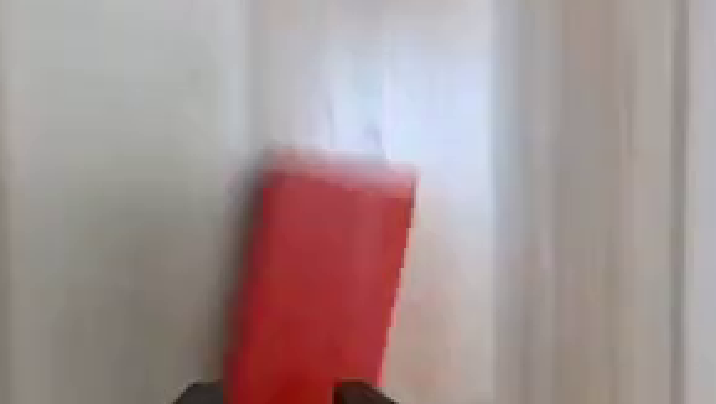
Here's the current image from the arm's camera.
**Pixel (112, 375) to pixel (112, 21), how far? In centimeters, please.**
~6.2 cm

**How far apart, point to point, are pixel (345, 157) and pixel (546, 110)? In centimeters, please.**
~3.6 cm

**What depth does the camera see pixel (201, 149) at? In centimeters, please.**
~14.1 cm

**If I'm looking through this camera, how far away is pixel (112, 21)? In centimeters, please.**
~13.8 cm

